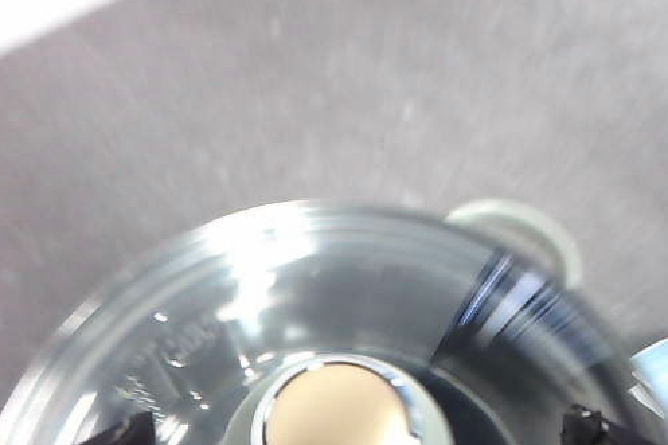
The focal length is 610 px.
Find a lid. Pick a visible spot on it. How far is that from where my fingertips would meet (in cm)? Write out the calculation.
Where the fingertips would meet: at (361, 427), depth ≈ 13.3 cm
Lid: at (273, 289), depth ≈ 28.4 cm
Ahead = object depth - fingertip depth = 28.4 - 13.3 = 15.1 cm
Right of the fingertips ≈ -4.1 cm
Down from the fingertips ≈ -3.4 cm
Total distance = sqrt(ahead^2 + right^2 + down^2) = sqrt(15.1^2 + (-4.1)^2 + (-3.4)^2) = 16.0 cm
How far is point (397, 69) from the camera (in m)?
0.529
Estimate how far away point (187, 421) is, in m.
0.291
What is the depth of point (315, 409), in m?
0.169
